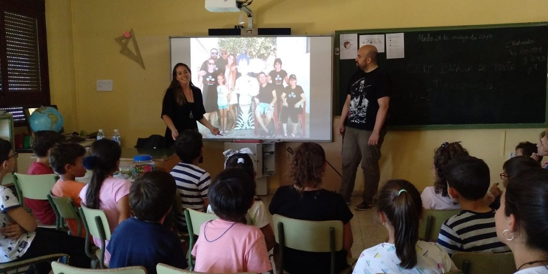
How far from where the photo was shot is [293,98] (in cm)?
455

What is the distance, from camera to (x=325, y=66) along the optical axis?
4.45 m

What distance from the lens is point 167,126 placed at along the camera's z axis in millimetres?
3975

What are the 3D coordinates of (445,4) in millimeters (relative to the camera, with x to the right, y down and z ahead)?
(1799, -1386, 4352)

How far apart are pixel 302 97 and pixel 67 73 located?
110 inches

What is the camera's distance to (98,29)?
4902mm

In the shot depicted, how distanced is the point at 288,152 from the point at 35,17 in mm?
3116

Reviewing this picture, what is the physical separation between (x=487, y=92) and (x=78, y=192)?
4.00 meters

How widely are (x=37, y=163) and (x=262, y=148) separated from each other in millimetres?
2370

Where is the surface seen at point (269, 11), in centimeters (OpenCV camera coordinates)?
(-5, -140, 463)

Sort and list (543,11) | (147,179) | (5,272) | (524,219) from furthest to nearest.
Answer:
(543,11) > (5,272) > (147,179) > (524,219)

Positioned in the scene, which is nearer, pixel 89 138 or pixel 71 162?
pixel 71 162

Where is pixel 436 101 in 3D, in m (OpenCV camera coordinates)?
(1.74, -0.38, 4.44)

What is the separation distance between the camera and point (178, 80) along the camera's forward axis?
157 inches

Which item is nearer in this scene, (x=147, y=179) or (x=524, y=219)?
(x=524, y=219)

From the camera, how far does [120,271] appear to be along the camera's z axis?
51.6 inches

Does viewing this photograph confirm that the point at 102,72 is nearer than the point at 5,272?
No

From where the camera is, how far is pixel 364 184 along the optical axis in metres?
4.62

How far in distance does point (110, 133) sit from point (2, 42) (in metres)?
1.48

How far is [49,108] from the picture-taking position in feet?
13.9

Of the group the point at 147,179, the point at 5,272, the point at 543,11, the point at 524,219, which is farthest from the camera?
the point at 543,11

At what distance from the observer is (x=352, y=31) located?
14.7 feet

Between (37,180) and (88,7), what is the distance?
10.3 feet
